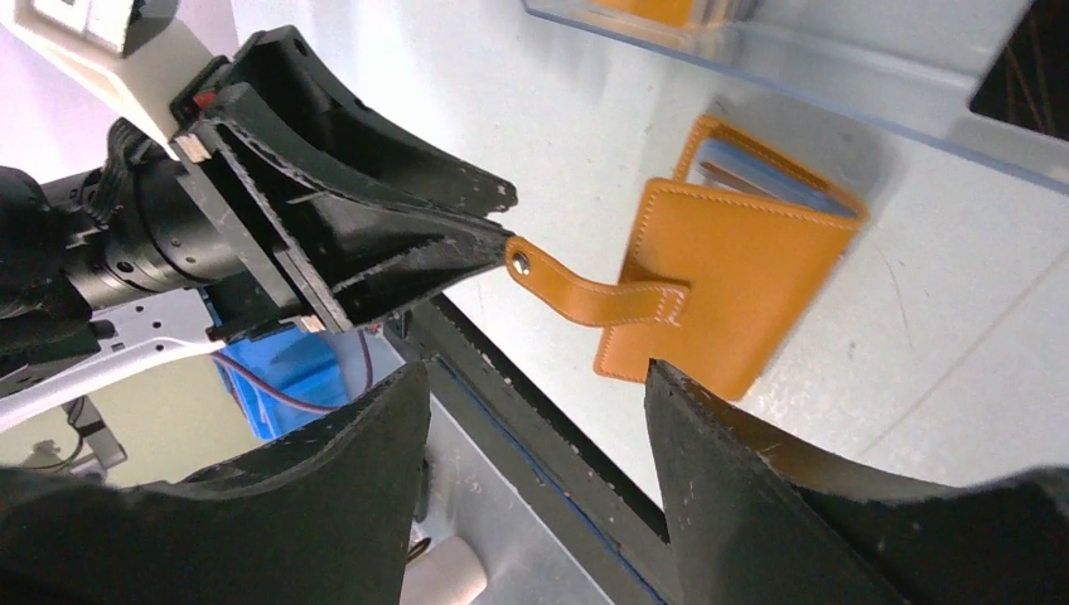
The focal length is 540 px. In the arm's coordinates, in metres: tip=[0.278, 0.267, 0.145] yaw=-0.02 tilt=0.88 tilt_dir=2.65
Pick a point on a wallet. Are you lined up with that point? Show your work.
Wallet: at (740, 236)
Going straight down, the gripper lands at: (718, 267)
Error right in the picture ≈ 0.005 m
Error up in the picture ≈ 0.013 m
Picture right, in the arm's axes = (cos(yaw), sin(yaw)) = (cos(-0.02), sin(-0.02)) = (1.000, -0.020)
Picture up, in the arm's axes = (-sin(yaw), cos(yaw)) = (0.020, 1.000)
Move = error right * picture right + error up * picture up = 0.005 * (1.000, -0.020) + 0.013 * (0.020, 1.000) = (0.005, 0.013) m
Target = tip + move = (0.278, 0.267) + (0.005, 0.013) = (0.283, 0.280) m
Length of the move = sqrt(0.005^2 + 0.013^2) = 0.014 m
Lined up (within 0.02 m)? 0.014 < 0.02, so yes
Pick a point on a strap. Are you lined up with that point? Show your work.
Strap: at (599, 305)
Going straight down, the gripper lands at: (718, 267)
Error right in the picture ≈ -0.027 m
Error up in the picture ≈ -0.014 m
Picture right, in the arm's axes = (cos(yaw), sin(yaw)) = (cos(-0.02), sin(-0.02)) = (1.000, -0.020)
Picture up, in the arm's axes = (-sin(yaw), cos(yaw)) = (0.020, 1.000)
Move = error right * picture right + error up * picture up = -0.027 * (1.000, -0.020) + (-0.014) * (0.020, 1.000) = (-0.027, -0.013) m
Target = tip + move = (0.278, 0.267) + (-0.027, -0.013) = (0.251, 0.254) m
Length of the move = sqrt((-0.027)^2 + (-0.013)^2) = 0.030 m
Lined up (within 0.02 m)? 0.030 >= 0.02, so no
